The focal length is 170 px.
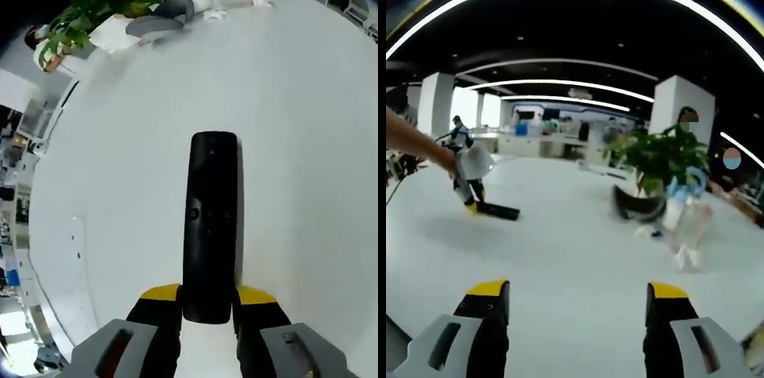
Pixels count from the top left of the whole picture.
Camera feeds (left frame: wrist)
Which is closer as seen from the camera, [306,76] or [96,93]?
[306,76]

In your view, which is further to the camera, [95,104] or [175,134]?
[95,104]

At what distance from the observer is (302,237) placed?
0.322ft

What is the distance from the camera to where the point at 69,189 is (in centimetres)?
25.1

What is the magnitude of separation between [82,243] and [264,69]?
0.331 metres

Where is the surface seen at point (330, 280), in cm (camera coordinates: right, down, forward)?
(10.8, 6.9, 7.9)

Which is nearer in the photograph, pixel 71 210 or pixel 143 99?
pixel 143 99

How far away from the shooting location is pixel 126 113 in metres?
0.211

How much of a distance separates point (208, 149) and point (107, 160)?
0.153 meters

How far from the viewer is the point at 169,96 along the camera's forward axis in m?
0.181

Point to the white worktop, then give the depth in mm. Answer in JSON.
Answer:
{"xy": [328, 158], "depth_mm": 98}

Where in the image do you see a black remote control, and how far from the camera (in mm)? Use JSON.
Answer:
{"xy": [210, 225], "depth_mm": 108}

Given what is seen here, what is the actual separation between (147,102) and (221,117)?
0.113 m

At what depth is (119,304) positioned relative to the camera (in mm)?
160

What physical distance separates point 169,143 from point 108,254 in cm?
14.8

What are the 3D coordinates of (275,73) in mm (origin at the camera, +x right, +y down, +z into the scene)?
(87, -130, 130)

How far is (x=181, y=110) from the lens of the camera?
0.548ft

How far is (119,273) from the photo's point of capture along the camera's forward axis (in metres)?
0.165

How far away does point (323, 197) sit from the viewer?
9.6 cm
